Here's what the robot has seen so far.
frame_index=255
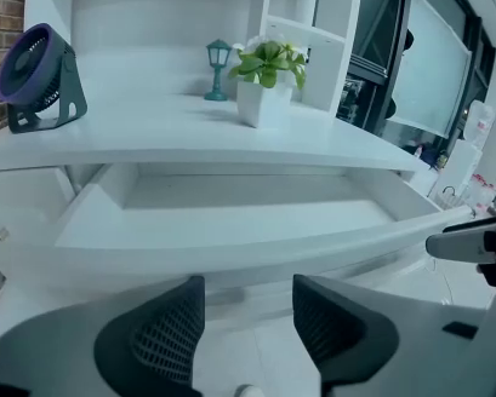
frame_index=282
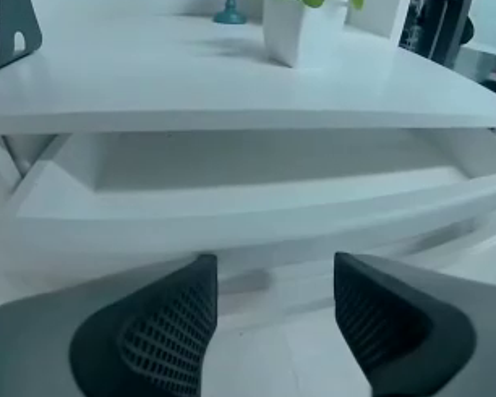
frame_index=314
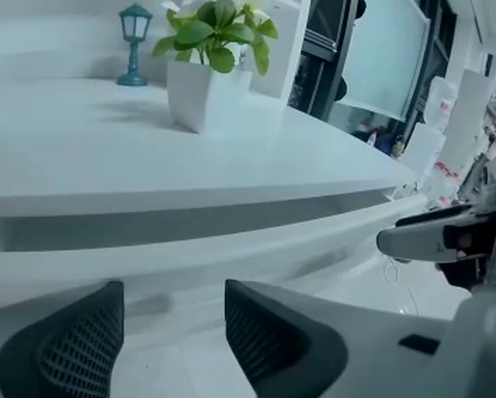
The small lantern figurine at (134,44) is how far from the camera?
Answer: ~35.3 cm
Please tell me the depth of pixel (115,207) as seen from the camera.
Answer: ~10.2 cm
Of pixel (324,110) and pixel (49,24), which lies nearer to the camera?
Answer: pixel (49,24)
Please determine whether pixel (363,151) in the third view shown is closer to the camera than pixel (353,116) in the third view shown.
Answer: yes
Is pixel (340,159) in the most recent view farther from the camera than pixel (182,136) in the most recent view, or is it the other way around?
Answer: pixel (340,159) in the most recent view
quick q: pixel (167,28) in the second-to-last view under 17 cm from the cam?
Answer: no
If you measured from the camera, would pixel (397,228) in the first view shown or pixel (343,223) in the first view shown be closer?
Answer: pixel (397,228) in the first view shown
